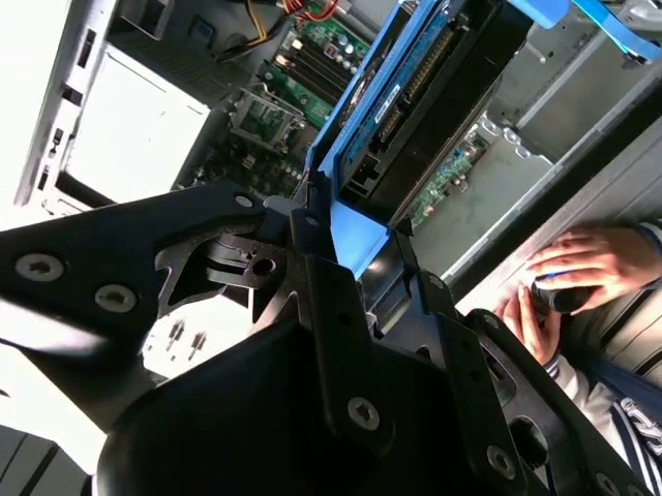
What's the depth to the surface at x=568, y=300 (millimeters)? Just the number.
509
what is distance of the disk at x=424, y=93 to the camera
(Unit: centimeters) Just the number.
13
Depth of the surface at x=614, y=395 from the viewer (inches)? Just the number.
23
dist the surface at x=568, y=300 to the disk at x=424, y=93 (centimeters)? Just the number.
48
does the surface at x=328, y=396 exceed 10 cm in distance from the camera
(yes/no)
no
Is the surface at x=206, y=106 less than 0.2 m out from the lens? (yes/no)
no
